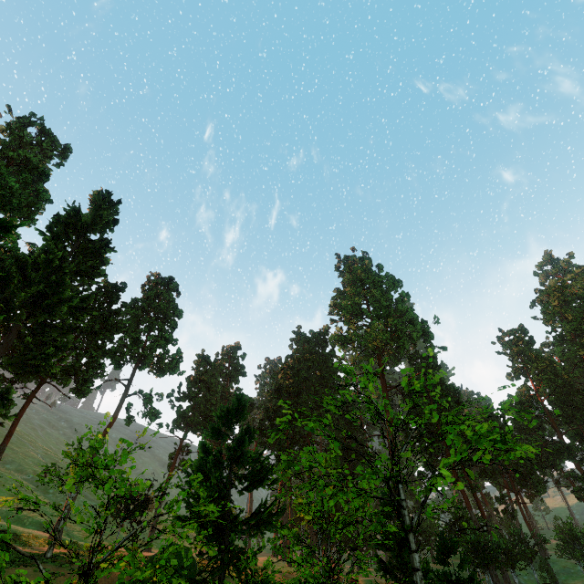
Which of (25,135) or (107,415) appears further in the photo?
(25,135)

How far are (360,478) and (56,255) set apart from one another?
96.0 ft

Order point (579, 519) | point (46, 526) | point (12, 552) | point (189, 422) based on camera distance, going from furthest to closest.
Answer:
point (579, 519) > point (189, 422) > point (12, 552) > point (46, 526)

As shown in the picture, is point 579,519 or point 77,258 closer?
point 77,258

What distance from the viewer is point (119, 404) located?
33.7 m

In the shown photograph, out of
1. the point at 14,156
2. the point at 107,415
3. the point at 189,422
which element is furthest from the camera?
the point at 189,422

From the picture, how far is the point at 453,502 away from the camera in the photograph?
40.5m

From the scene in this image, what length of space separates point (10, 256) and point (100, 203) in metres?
11.6

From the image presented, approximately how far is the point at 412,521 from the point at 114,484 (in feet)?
39.8

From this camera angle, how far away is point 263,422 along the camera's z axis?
3988 cm

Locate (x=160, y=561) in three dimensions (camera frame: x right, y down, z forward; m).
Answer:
(-2.57, 5.26, 5.70)

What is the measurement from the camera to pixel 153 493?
27.4 ft

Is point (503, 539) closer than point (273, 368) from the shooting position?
Yes

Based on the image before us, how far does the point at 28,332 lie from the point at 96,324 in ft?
18.3

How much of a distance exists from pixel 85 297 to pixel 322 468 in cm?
2610

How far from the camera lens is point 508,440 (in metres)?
10.2

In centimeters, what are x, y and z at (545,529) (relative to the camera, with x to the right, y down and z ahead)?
(6222, 5841, 7175)

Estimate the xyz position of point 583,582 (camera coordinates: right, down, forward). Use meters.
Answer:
(42.81, 42.67, 42.88)

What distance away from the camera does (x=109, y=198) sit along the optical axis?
35.3m

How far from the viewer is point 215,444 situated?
48.9 m

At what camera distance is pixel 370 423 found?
63.6 metres

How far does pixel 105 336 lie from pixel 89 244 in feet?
32.0

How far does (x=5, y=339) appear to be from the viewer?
23.8 metres
